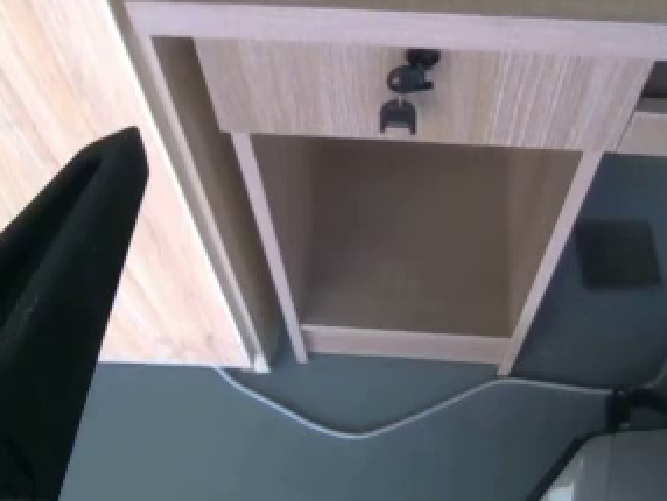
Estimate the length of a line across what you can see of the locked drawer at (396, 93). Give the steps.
True size ≈ 28.4 cm
Edges: (208, 83), (632, 106)
Apparent size = √((632 - 208)² + (106 - 83)²) = 425 px
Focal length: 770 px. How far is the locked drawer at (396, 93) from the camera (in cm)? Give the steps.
Depth = focal length · true size / apparent size = 770 · 28.4 / 425 = 51.5 cm
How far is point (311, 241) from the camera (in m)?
1.009
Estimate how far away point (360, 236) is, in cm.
101.8
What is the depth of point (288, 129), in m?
0.554
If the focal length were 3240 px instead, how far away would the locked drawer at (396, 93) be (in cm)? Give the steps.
Depth = focal length · true size / apparent size = 3240 · 28.4 / 425 = 216.5 cm
